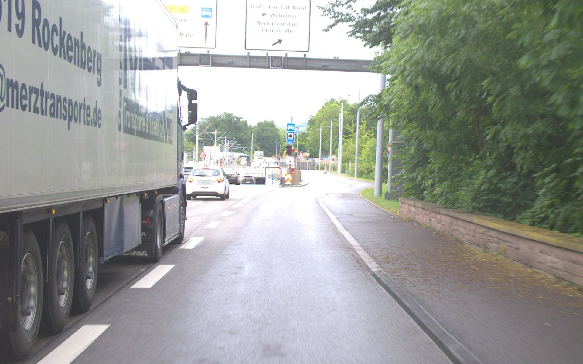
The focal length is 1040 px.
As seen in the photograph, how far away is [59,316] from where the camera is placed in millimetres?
8714

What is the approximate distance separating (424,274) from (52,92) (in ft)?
24.3

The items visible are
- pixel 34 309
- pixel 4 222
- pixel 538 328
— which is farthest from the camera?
pixel 538 328

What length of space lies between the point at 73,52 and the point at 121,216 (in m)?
3.41

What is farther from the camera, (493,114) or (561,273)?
(493,114)

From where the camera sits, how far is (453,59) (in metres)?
17.6

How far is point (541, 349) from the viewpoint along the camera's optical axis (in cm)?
829

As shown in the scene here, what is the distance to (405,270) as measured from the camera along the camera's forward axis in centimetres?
1468

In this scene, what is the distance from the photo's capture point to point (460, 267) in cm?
1486

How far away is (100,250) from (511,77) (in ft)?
31.5

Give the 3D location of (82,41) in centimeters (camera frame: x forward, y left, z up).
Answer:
(920, 183, 120)

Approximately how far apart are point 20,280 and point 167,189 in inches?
320

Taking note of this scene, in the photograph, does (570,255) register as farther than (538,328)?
Yes

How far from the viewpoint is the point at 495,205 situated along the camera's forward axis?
62.1 feet

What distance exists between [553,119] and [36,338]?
1159 cm

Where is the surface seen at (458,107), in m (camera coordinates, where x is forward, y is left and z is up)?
(20.04, -3.26, 1.35)

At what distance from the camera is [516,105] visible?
57.6 ft

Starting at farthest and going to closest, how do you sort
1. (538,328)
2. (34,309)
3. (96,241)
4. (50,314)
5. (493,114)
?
(493,114), (96,241), (538,328), (50,314), (34,309)

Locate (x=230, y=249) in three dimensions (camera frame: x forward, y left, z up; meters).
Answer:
(18.48, 1.05, -1.26)

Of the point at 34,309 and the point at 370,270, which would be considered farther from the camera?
the point at 370,270

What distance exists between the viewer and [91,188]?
31.8ft

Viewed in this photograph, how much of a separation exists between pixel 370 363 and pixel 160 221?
7.86 meters

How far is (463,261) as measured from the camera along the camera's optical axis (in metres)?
15.8
